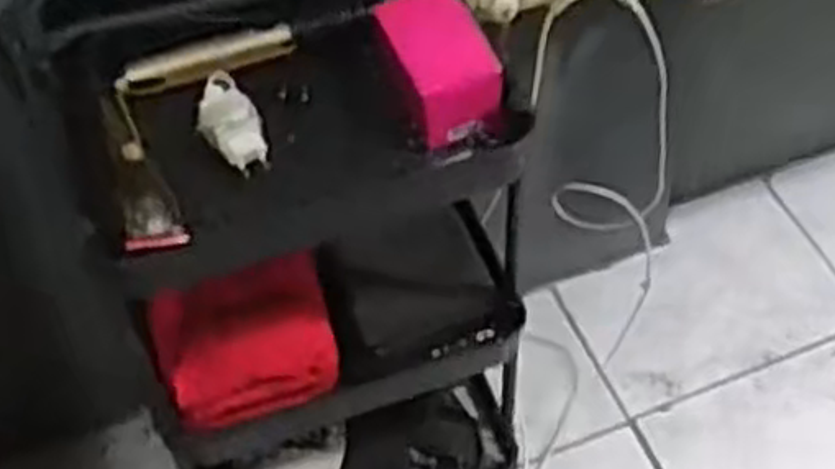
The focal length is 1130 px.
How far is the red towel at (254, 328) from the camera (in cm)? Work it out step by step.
Endpoints: (158, 368), (330, 317)
True size ~ 17.4 cm
Size in the image = sqrt((330 - 158)**2 + (368 - 317)**2) = 179 px
Distance = focal length * true size / size in the image = 1130 * 17.4 / 179 = 109.8 cm
